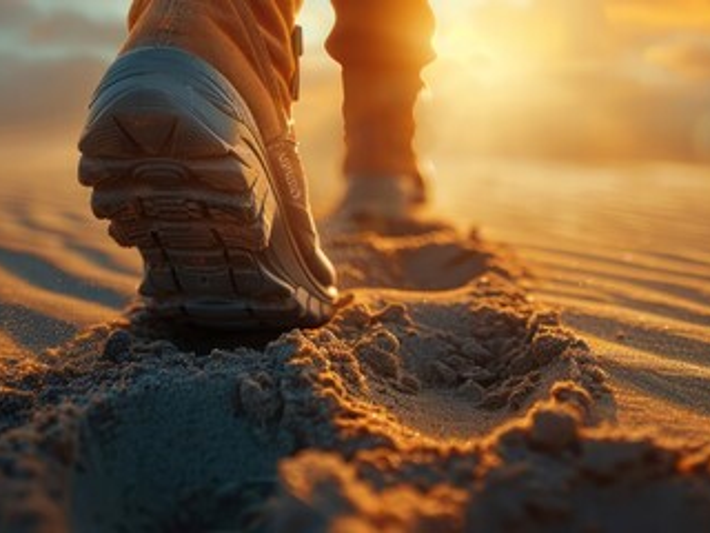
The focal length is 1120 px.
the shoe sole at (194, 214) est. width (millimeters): 96
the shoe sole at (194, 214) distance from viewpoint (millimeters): 695
